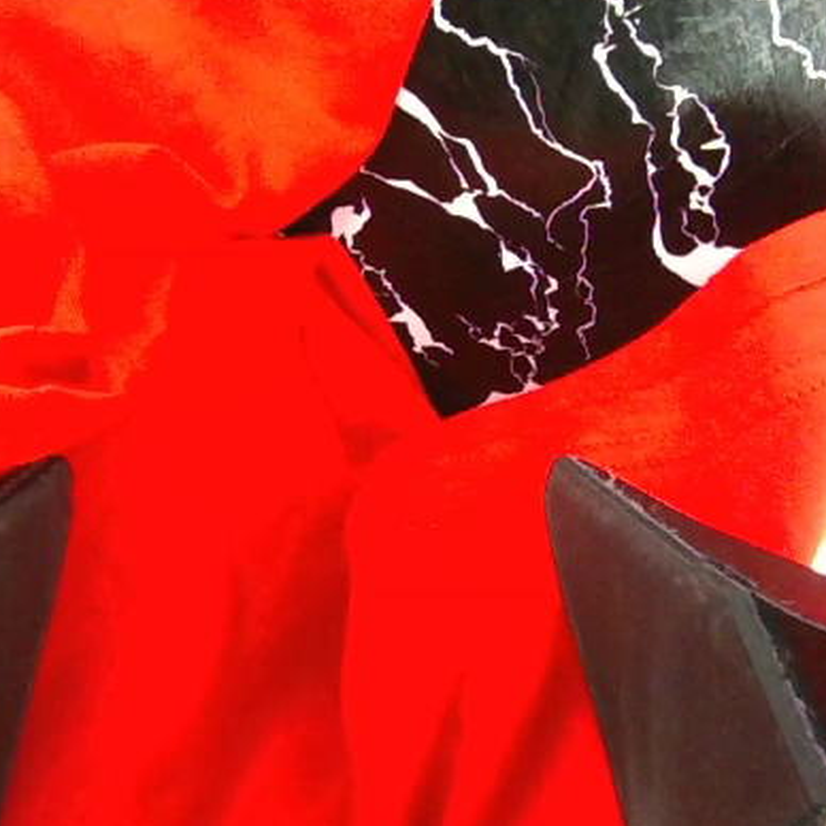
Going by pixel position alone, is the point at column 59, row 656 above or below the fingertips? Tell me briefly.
The point at column 59, row 656 appears below the fingertips in the photo.
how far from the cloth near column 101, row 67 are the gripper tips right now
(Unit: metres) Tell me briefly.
Right now, the cloth is 0.115m from the gripper tips.
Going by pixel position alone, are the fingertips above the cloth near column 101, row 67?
No.
